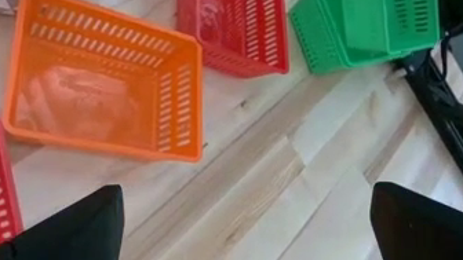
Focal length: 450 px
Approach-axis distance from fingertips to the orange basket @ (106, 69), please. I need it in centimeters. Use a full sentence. The forward offset of the orange basket @ (106, 69) from the gripper's fingertips along the gripper's pointing direction is 30.0 centimeters.
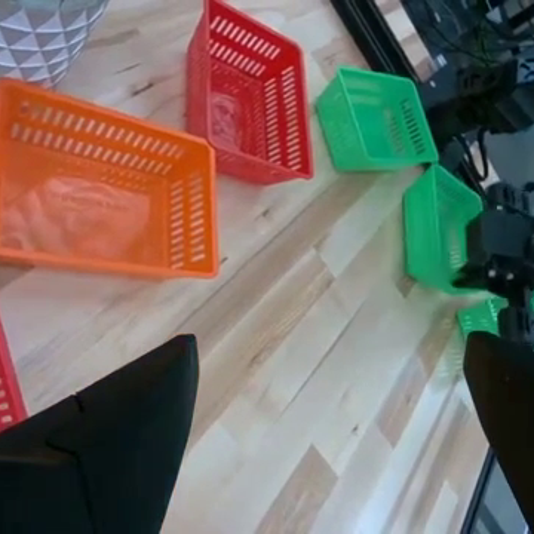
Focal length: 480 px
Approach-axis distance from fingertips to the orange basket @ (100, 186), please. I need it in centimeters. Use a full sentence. The forward offset of the orange basket @ (100, 186) from the gripper's fingertips along the gripper's pointing direction is 27.9 centimeters.
